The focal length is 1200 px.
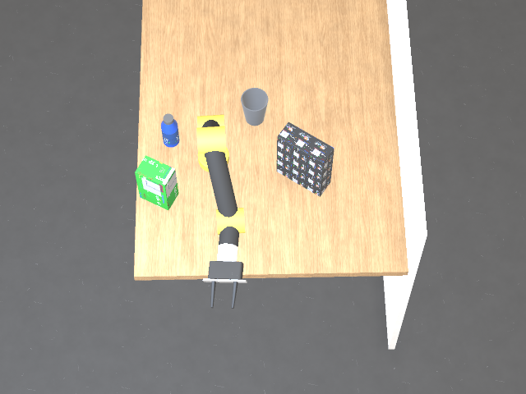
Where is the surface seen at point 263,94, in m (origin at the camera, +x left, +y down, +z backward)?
(-0.001, -0.300, -3.524)

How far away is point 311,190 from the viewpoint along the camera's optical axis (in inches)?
136.73

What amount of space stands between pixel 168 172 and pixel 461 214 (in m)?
1.241

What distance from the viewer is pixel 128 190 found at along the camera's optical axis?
417.4 cm

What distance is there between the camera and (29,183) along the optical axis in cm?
418.6

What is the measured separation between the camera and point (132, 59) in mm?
4418

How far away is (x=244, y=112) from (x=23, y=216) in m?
1.019

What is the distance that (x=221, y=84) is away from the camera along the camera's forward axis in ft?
11.964

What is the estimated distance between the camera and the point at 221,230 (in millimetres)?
3242

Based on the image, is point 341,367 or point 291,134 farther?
point 341,367

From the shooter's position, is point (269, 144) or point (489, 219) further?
point (489, 219)

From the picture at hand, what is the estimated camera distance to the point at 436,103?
4.333 meters

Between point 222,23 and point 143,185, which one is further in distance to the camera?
point 222,23

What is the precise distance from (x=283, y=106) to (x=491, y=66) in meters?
1.127

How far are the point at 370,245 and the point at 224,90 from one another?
663 millimetres

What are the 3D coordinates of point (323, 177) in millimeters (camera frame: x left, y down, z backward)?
(-170, -54, -3383)

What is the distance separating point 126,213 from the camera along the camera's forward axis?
13.561 ft
